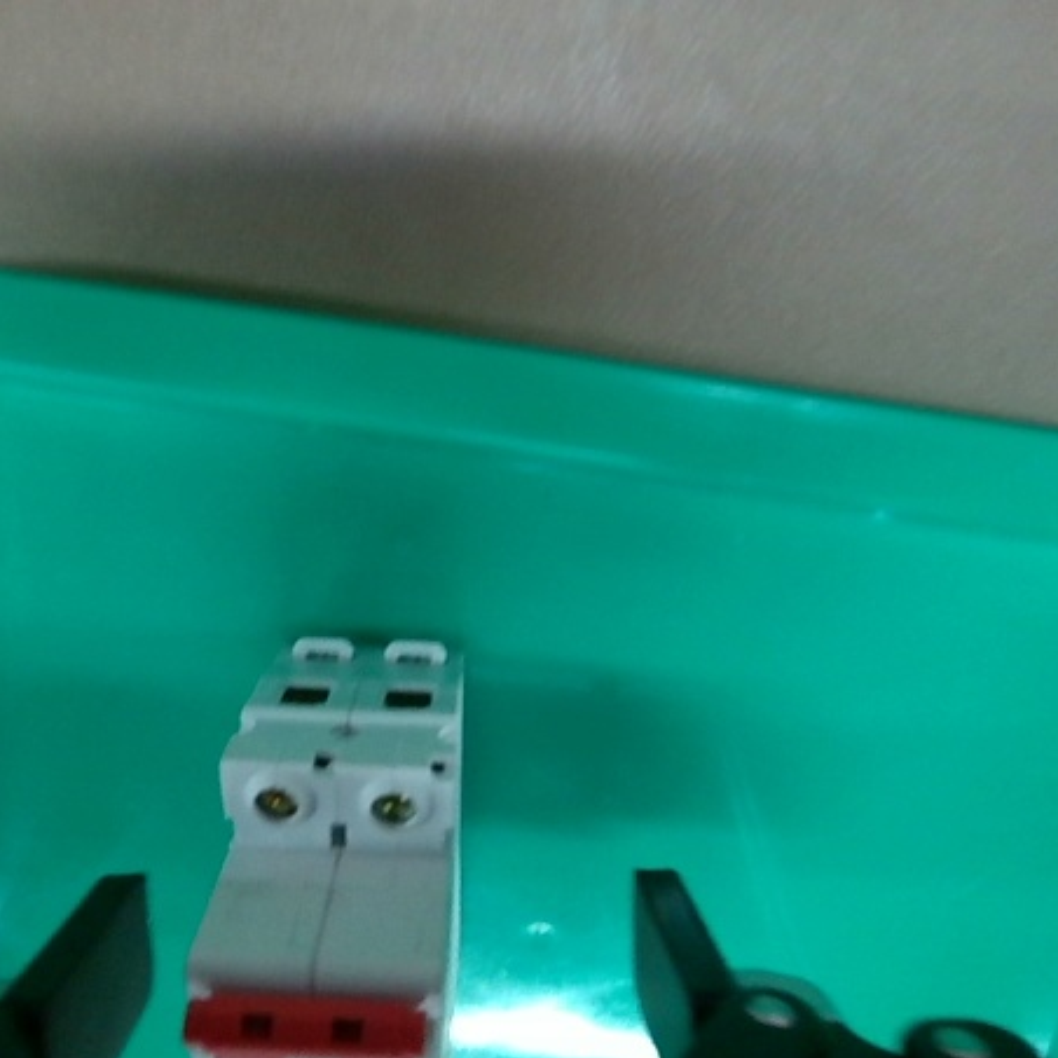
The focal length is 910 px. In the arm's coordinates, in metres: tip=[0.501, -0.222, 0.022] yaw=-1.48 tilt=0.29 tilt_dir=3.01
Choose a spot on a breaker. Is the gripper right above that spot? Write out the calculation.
Breaker: pixel (328, 942)
Going straight down, the gripper lands at: (390, 895)
Gap right in the picture ~ -0.004 m
Gap up in the picture ~ 0.020 m (measured parallel to the ground, though from here the point appears below the landing spot)
Picture right, in the arm's axes = (cos(yaw), sin(yaw)) = (cos(-1.48), sin(-1.48)) = (0.091, -0.996)
Picture up, in the arm's axes = (-sin(yaw), cos(yaw)) = (0.996, 0.091)
Move = gap right * picture right + gap up * picture up = -0.004 * (0.091, -0.996) + 0.020 * (0.996, 0.091) = (0.020, 0.006) m
Target = tip + move = (0.501, -0.222) + (0.020, 0.006) = (0.521, -0.216) m
Distance to move = sqrt(0.020**2 + 0.006**2) = 0.021 m
Lined up (within 0.02 m)? 0.021 >= 0.02, so no
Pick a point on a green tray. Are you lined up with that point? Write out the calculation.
Green tray: pixel (832, 656)
Going straight down, the gripper lands at: (390, 895)
Gap right in the picture ~ 0.082 m
Gap up in the picture ~ 0.036 m
Picture right, in the arm's axes = (cos(yaw), sin(yaw)) = (cos(-1.48), sin(-1.48)) = (0.091, -0.996)
Picture up, in the arm's axes = (-sin(yaw), cos(yaw)) = (0.996, 0.091)
Move = gap right * picture right + gap up * picture up = 0.082 * (0.091, -0.996) + 0.036 * (0.996, 0.091) = (0.043, -0.078) m
Target = tip + move = (0.501, -0.222) + (0.043, -0.078) = (0.544, -0.300) m
Distance to move = sqrt(0.043**2 + (-0.078)**2) = 0.089 m
Lined up (within 0.02 m)? 0.089 >= 0.02, so no
